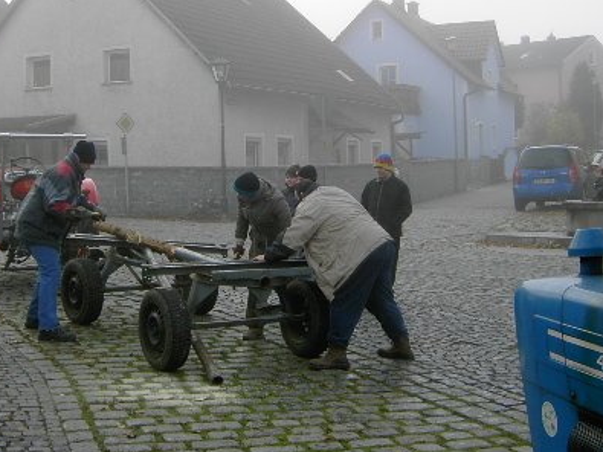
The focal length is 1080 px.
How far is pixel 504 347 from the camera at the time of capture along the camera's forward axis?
9.44 meters

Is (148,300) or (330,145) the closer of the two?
(148,300)

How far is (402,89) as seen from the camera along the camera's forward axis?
5127 centimetres

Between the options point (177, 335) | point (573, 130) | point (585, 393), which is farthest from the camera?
point (573, 130)

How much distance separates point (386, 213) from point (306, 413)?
5054mm

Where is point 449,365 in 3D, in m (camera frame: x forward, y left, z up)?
(8.65, -1.16, -1.10)

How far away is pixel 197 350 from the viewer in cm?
829

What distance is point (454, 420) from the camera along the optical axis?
22.7 feet

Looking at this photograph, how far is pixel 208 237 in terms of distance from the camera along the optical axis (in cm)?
2099

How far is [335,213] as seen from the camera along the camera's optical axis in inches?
327

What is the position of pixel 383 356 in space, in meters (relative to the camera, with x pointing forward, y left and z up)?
(8.86, -0.66, -1.05)

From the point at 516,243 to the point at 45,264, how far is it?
11607 mm

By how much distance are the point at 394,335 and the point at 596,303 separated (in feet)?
19.2

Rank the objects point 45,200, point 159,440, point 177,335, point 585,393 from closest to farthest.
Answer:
point 585,393, point 159,440, point 177,335, point 45,200

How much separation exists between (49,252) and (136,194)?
57.2 feet

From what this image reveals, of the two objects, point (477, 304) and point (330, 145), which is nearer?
point (477, 304)

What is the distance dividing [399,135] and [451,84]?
22.9 ft

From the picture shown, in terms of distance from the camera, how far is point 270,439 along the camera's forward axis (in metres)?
6.44

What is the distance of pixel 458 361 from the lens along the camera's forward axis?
347 inches

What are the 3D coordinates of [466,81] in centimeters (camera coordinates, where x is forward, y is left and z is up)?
(5259, -795, 697)

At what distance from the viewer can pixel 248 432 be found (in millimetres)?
6579

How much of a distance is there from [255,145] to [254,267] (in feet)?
82.0
